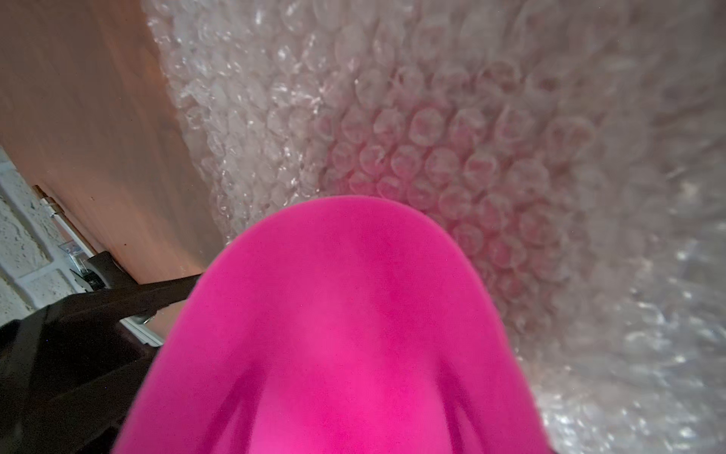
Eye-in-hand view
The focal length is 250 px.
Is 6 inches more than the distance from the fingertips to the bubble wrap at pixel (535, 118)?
yes
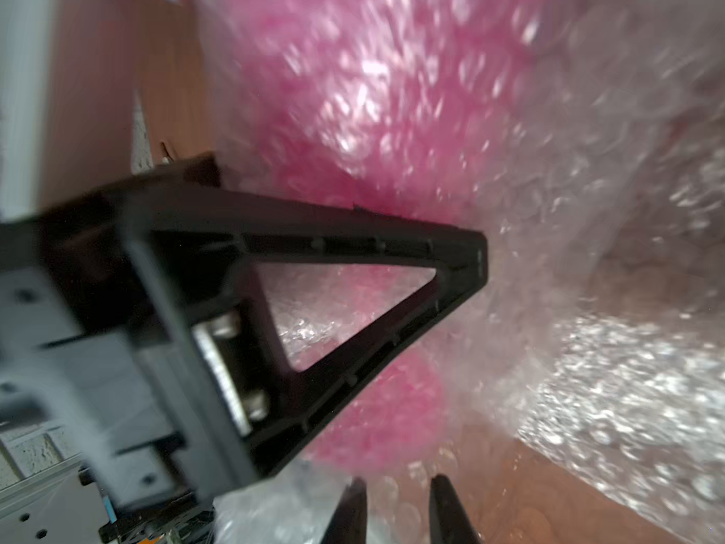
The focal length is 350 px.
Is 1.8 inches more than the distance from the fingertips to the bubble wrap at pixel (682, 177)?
no
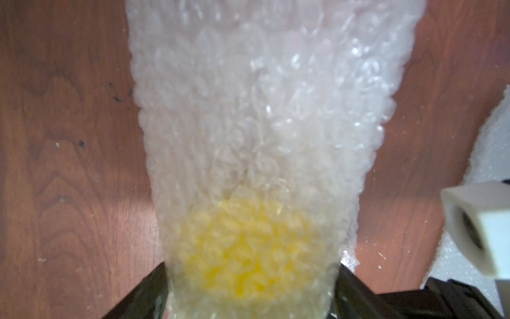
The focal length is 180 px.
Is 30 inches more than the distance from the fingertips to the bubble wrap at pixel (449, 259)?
yes
